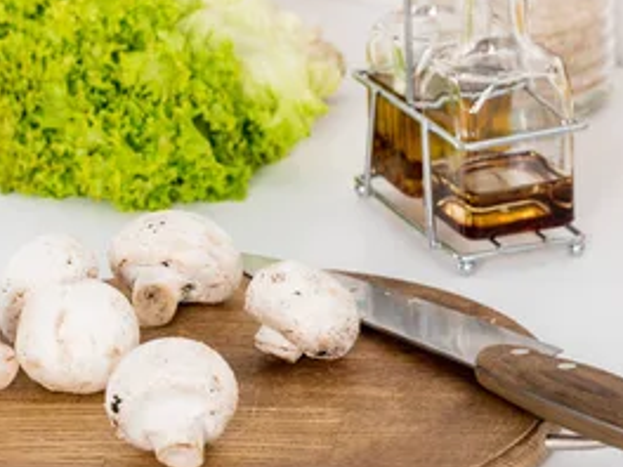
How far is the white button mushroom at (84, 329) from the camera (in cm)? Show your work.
Endpoints: (13, 337), (140, 337)
Real size ≈ 5.3 cm
Apparent size = 140 - 13 = 127 px
Focal length ≈ 3240 px
Distance from the camera = focal length × real size / apparent size = 3240 × 5.3 / 127 = 135.2 cm
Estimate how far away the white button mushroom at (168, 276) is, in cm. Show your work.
Endpoints: (118, 282), (231, 237)
Real size ≈ 5.4 cm
Apparent size = √((231 - 118)² + (282 - 237)²) = 122 px
Distance from the camera = focal length × real size / apparent size = 3240 × 5.4 / 122 = 143.4 cm
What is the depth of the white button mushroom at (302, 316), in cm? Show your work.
Endpoints: (252, 275), (354, 345)
Real size ≈ 5.3 cm
Apparent size = √((354 - 252)² + (345 - 275)²) = 124 px
Distance from the camera = focal length × real size / apparent size = 3240 × 5.3 / 124 = 138.5 cm
